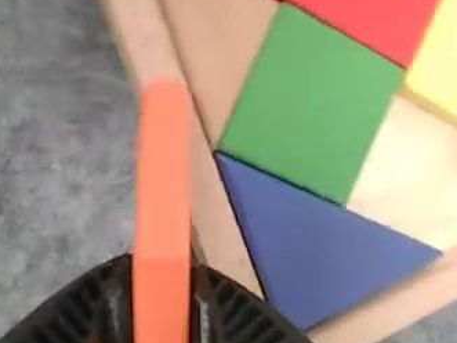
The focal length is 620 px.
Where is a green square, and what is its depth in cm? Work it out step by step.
Pixel: (319, 90)
Edges: (279, 178), (344, 34)
Size in the image = √((344 − 279)² + (178 − 34)²) = 158 px
Actual size ≈ 3.7 cm
Distance = focal length × actual size ÷ size in the image = 620 × 3.7 ÷ 158 = 14.5 cm
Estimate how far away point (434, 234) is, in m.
0.170
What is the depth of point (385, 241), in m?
0.163
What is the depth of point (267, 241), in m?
0.151
